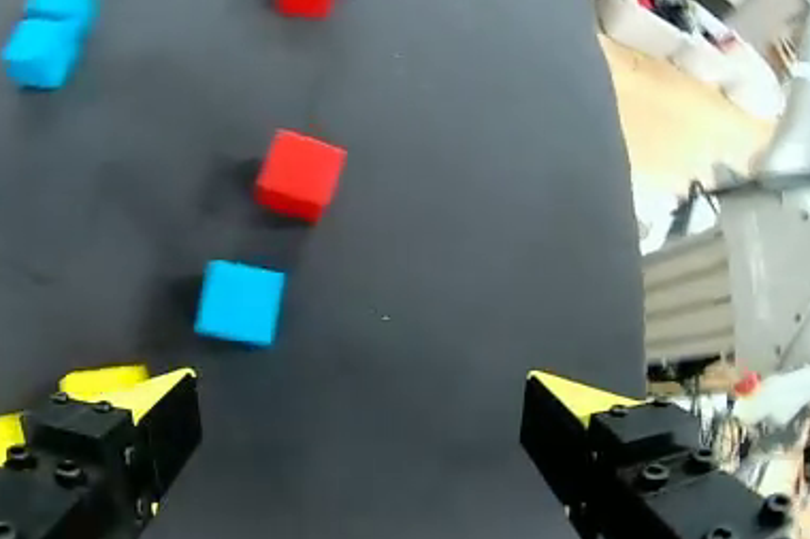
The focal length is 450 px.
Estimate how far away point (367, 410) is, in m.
0.196
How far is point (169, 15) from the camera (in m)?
0.246
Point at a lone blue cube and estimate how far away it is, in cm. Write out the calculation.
Location: (239, 303)
Endpoints: (200, 296), (280, 311)
Size in pixels = sqrt((280 - 200)^2 + (311 - 296)^2) = 81 px
True size: about 3.3 cm
Distance = focal length * true size / size in pixels = 450 * 3.3 / 81 = 18.3 cm
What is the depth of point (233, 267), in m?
0.177
